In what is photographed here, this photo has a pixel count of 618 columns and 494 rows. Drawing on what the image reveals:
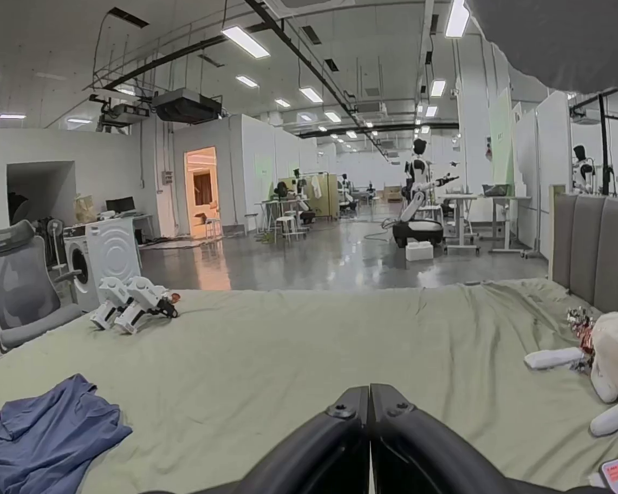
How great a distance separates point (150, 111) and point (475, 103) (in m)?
7.683

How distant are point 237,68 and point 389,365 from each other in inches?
341.10

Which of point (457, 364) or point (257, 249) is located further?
point (257, 249)

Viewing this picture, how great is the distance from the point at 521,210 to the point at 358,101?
5.675 meters

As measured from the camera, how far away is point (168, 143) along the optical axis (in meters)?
7.614

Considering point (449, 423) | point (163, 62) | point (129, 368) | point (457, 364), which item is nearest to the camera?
point (449, 423)

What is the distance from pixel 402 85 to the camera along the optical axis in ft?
23.537

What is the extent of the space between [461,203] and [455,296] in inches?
141.00

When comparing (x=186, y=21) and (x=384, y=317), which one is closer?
(x=384, y=317)

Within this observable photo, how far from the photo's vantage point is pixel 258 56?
4776mm

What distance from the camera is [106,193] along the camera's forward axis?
6.695 m

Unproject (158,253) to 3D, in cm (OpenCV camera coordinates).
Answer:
(-321.8, 11.8, 615.3)

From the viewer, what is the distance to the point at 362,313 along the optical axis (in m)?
0.943

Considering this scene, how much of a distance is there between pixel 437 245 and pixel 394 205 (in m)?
3.470

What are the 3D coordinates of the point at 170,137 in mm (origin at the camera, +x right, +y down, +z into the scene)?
(-3866, -2908, 7658)

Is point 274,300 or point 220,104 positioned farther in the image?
point 220,104

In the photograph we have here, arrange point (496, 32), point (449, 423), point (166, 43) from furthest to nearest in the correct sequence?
point (166, 43) → point (496, 32) → point (449, 423)

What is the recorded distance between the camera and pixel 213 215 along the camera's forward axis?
7.818 meters

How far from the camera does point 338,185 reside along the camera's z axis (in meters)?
7.522

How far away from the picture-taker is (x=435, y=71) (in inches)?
246.39

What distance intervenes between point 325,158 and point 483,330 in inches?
290.70

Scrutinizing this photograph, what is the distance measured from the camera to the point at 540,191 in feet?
8.874

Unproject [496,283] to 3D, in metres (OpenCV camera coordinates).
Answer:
(0.694, 0.136, 0.995)
